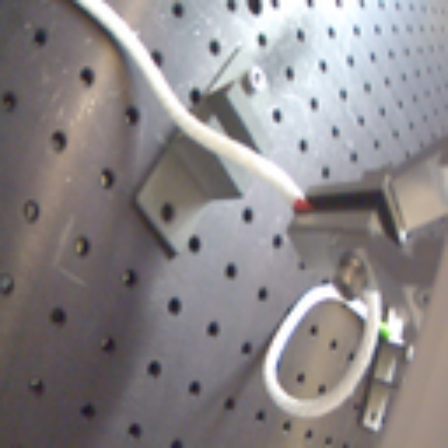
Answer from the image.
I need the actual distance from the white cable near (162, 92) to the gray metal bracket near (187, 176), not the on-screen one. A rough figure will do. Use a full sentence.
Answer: Taking depth into account, the white cable near (162, 92) and the gray metal bracket near (187, 176) are 3 cm apart.
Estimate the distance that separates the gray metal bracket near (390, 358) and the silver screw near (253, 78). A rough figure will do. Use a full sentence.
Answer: distance from the gray metal bracket near (390, 358) to the silver screw near (253, 78) is roughly 21 cm
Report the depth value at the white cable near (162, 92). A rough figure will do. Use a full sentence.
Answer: The scene depth at the white cable near (162, 92) is 15 cm.
